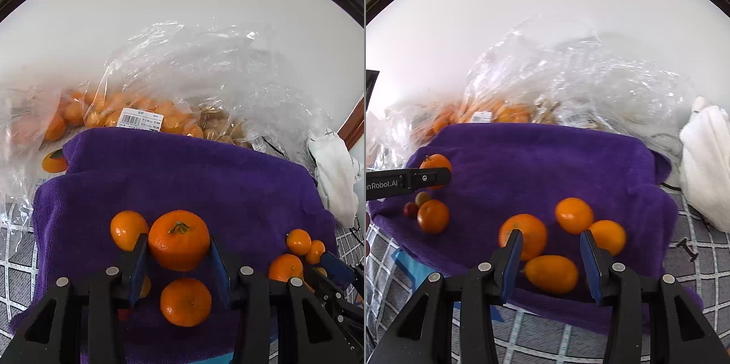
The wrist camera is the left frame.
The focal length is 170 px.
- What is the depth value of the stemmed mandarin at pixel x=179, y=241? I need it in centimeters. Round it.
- 10 centimeters.
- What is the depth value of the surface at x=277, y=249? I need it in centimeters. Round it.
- 17 centimeters.
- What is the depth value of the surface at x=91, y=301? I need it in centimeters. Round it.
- 5 centimeters.
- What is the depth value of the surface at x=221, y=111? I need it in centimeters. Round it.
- 25 centimeters.
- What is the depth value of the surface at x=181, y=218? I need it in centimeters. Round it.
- 11 centimeters.
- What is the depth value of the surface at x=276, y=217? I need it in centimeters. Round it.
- 20 centimeters.
